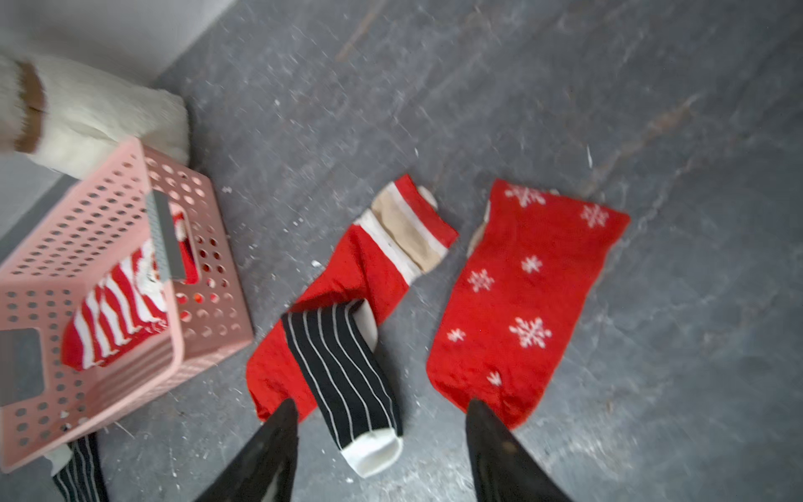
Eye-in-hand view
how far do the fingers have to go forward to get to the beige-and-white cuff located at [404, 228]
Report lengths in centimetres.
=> About 15.4 cm
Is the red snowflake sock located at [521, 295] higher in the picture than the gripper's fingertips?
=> Yes
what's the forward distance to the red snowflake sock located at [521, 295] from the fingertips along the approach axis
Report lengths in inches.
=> About 3.7 in
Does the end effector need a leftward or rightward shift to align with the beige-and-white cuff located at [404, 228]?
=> Right
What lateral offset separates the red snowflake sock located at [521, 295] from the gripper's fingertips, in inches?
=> Right by 3.5 in
